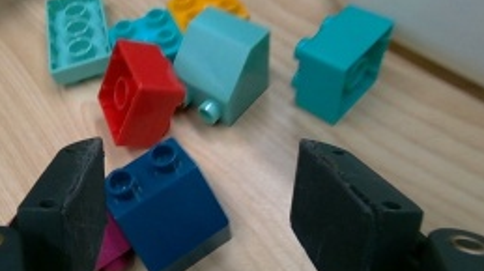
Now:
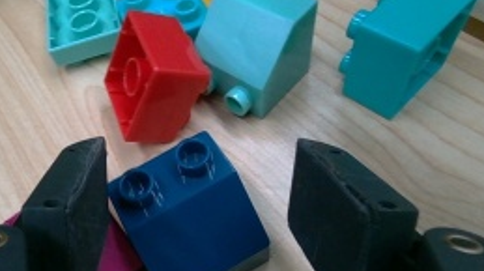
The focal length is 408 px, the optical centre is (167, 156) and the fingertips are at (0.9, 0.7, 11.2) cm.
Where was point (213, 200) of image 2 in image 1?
[181, 191]
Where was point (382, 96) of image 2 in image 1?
[325, 106]
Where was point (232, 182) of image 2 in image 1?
[194, 176]
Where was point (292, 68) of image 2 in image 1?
[252, 85]
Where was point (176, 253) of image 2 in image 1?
[157, 231]
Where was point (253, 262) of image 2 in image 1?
[219, 239]
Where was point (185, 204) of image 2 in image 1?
[159, 195]
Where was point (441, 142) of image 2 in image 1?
[373, 143]
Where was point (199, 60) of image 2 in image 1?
[176, 79]
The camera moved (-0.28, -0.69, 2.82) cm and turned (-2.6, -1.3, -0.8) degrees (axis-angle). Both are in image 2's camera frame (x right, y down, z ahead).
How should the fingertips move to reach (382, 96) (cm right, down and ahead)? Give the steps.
Same point in image 1: (325, 106)
Lens distortion: small
Corrected for the turn = (325, 106) rotated by (2.6, 1.3, 0.8) degrees = (338, 89)
Parallax in x = 338 - 382 = -44 px
Pixels from centre = 338 - 167 = 171 px
Depth = (focal length × move right - pixels from centre × move ahead) / parallax = (408 × (-0.28) - 171 × 2.82) / (-44) = (-114.24 - 482.22) / (-44) = -596.46 / (-44) = 13.6 cm
Right of the camera = (x - centre x) × depth / focal length = (382 - 167) × 13.6 / 408 = 7.2 cm
Down from the camera = (y - centre y) × depth / focal length = (96 - 156) × 13.6 / 408 = -2.0 cm
From the fingertips = (right, down, depth) - fingertips = (7.2, -2.0, 13.6) - (0.9, 0.7, 11.2) = (6.3, -2.7, 2.4) cm
Is that point where the fingertips would close? no
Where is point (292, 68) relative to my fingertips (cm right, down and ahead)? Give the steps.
Same point in image 1: (252, 85)
Lens distortion: small
Corrected for the turn = (252, 85) rotated by (2.6, 1.3, 0.8) degrees = (264, 67)
Parallax in x = 264 - 292 = -28 px
Pixels from centre = 264 - 167 = 97 px
Depth = (focal length × move right - pixels from centre × move ahead) / parallax = (408 × (-0.28) - 97 × 2.82) / (-28) = (-114.24 - 273.54) / (-28) = -387.78 / (-28) = 13.8 cm
Right of the camera = (x - centre x) × depth / focal length = (292 - 167) × 13.8 / 408 = 4.2 cm
Down from the camera = (y - centre y) × depth / focal length = (68 - 156) × 13.8 / 408 = -3.0 cm
From the fingertips = (right, down, depth) - fingertips = (4.2, -3.0, 13.8) - (0.9, 0.7, 11.2) = (3.3, -3.7, 2.6) cm
Is that point where the fingertips would close? no
